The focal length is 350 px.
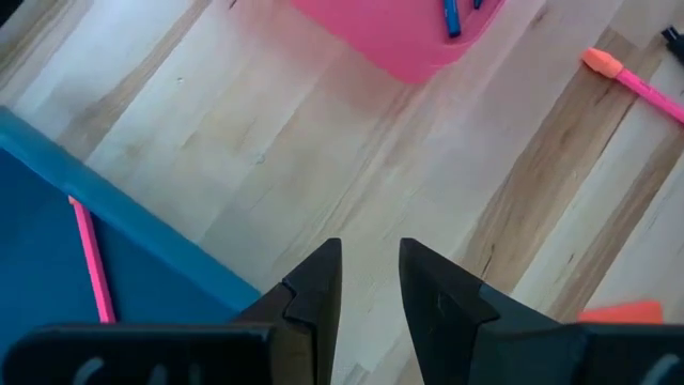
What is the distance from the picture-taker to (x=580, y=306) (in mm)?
219

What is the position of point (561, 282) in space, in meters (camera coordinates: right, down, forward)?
(0.139, 0.056, 0.220)

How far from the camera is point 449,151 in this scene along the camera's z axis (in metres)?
0.22

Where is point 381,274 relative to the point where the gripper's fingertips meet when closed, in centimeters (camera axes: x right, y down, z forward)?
(1.3, 3.0, 10.8)

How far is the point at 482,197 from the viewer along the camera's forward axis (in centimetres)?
22.2

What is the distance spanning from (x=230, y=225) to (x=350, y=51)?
136mm

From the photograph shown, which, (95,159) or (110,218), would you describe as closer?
(110,218)

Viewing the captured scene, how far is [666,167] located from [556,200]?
0.08m

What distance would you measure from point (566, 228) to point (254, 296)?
0.660 feet

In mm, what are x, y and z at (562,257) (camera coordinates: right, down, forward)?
(141, 39, 221)

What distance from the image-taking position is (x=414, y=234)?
220 millimetres

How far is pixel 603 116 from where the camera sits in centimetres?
22.8

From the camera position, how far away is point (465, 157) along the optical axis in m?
0.22

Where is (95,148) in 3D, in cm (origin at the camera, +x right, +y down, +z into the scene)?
(-15.8, -3.0, 21.8)

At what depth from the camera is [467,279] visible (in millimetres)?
77

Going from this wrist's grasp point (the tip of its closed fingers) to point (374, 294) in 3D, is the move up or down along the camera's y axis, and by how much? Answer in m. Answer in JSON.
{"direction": "down", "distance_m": 0.043}

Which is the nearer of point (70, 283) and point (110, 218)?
point (110, 218)

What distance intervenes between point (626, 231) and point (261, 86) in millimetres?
256

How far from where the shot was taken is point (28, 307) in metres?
0.21

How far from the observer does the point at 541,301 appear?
0.719 feet

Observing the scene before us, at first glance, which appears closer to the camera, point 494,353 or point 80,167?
point 494,353

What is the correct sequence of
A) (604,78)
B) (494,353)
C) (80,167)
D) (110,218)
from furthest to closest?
1. (604,78)
2. (80,167)
3. (110,218)
4. (494,353)

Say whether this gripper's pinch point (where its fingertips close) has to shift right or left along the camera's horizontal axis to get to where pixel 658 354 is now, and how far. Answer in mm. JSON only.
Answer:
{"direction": "right", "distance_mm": 24}

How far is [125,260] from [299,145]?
0.13m

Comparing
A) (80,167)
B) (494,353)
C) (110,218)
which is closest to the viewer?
(494,353)

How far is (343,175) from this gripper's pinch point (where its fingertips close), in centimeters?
11.6

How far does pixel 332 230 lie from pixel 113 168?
5.67 inches
